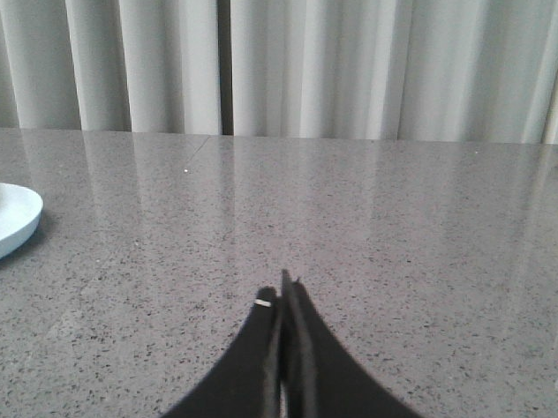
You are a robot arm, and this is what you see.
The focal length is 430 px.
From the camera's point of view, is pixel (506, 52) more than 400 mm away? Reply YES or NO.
YES

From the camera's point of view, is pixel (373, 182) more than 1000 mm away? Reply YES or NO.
NO

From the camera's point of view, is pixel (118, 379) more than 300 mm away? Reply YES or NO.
NO

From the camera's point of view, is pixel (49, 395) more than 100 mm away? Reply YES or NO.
YES

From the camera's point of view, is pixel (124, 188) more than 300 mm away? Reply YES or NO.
YES

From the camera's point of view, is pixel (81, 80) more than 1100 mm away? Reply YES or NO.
NO

